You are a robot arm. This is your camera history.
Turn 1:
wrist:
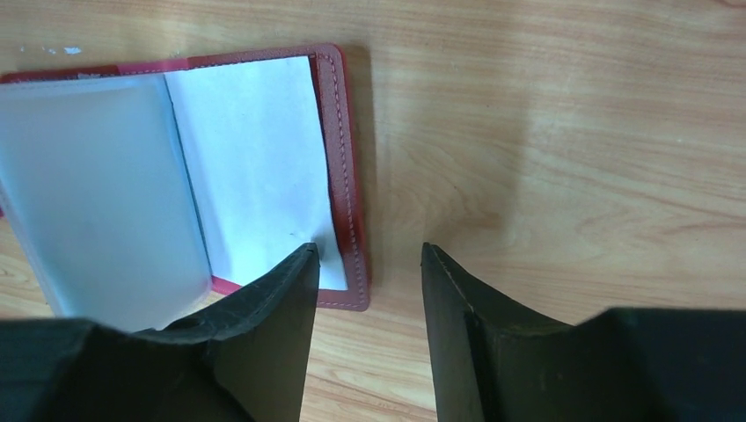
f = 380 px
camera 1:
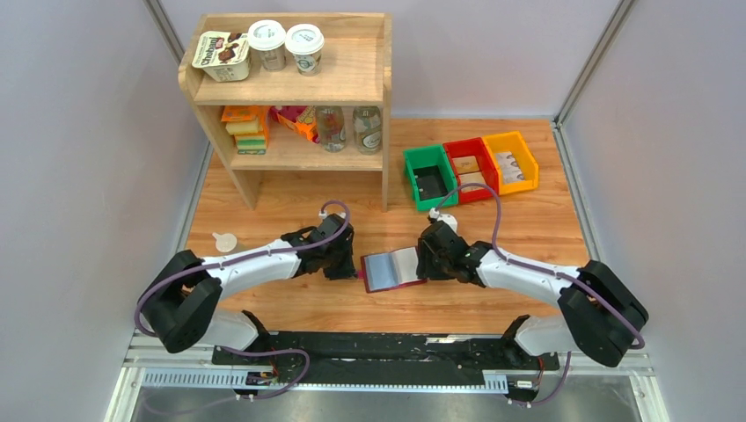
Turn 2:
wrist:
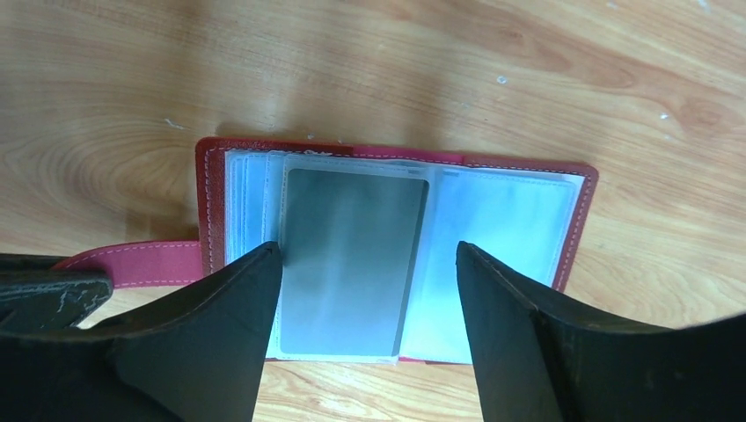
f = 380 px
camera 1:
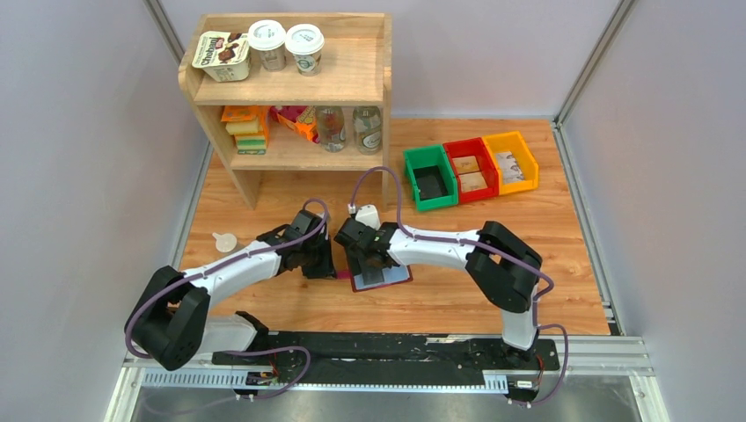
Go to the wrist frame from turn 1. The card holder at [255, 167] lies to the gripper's left.
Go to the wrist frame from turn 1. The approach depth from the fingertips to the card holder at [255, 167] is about 1 inch.
